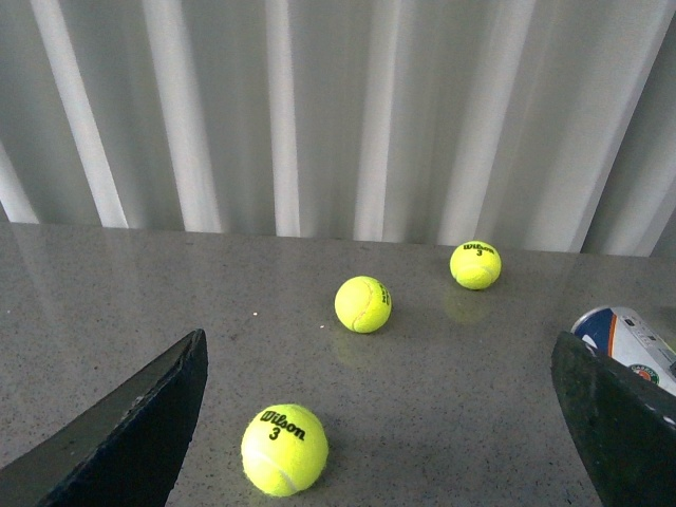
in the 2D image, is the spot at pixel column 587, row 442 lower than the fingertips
Yes.

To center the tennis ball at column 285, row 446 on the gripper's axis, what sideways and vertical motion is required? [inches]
1.9 in left, 8.1 in down.

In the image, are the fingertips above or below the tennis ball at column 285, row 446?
Above.

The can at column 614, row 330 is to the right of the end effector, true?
Yes.

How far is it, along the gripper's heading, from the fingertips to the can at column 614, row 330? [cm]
About 21.3 cm.

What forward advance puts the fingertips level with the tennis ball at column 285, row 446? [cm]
About 12.3 cm.

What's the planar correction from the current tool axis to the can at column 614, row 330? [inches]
9.4 in right, 6.7 in down.

